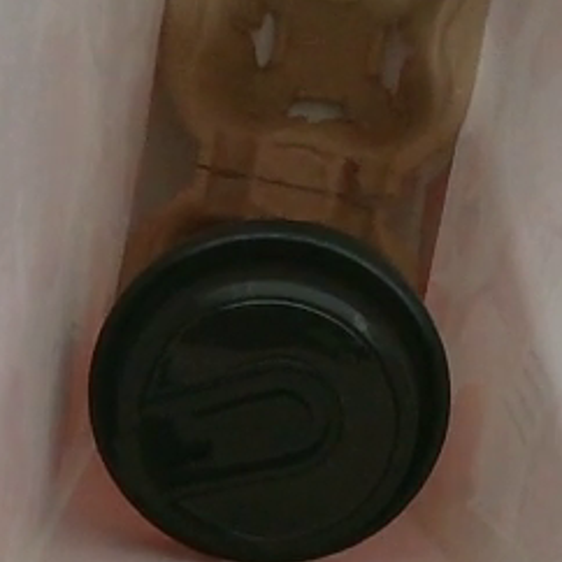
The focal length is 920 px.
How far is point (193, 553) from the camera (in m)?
0.23
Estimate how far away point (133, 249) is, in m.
0.34
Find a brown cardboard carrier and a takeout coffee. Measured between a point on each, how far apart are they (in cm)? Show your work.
Brown cardboard carrier: pixel (323, 17), depth ≈ 34.6 cm
Takeout coffee: pixel (270, 423), depth ≈ 21.8 cm
Offset in the image plane ≈ 15.3 cm
Depth offset = 34.6 − 21.8 = 12.8 cm
Straight-line distance = √(offset in the image plane² + depth offset²) = √(15.3² + 12.8²) = 19.9 cm
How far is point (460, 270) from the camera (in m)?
0.29
